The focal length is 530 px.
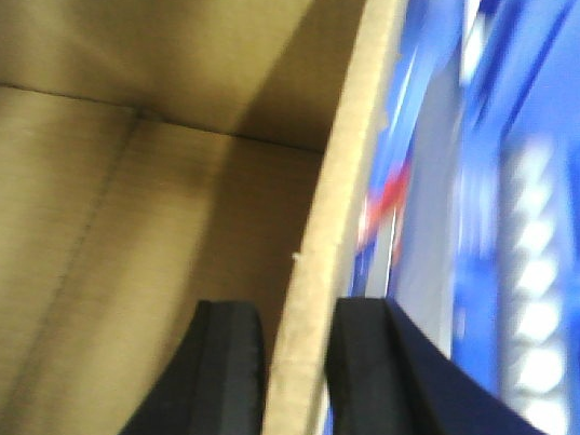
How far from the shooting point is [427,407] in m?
0.075

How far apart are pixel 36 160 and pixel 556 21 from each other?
1.112 feet

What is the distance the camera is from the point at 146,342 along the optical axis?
0.287 meters

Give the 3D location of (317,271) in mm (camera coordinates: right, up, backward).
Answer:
(5, -11, -109)

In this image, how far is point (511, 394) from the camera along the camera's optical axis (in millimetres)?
350

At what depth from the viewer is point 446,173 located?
0.390 m

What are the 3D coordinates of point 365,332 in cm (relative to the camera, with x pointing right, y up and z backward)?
(1.4, -2.1, -9.8)

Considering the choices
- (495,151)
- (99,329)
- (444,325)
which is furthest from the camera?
(495,151)

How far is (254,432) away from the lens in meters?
0.077

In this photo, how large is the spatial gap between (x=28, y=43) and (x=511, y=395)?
366 millimetres

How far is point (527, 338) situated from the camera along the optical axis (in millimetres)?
342

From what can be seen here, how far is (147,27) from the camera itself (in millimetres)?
273

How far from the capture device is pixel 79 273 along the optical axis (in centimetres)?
30.2

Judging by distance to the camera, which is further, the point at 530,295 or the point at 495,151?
the point at 495,151

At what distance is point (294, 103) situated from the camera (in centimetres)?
29.9

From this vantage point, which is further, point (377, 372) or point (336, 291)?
point (336, 291)

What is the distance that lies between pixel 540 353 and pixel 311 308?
0.288 metres

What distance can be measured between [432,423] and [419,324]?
303 millimetres

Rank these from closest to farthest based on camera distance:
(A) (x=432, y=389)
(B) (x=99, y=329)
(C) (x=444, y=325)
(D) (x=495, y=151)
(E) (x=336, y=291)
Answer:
(A) (x=432, y=389) → (E) (x=336, y=291) → (B) (x=99, y=329) → (C) (x=444, y=325) → (D) (x=495, y=151)

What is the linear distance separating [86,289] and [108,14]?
0.487 feet

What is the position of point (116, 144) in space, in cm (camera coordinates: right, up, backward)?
(-11.1, 4.7, -33.9)

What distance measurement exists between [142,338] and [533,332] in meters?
0.238

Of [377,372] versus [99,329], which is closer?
[377,372]
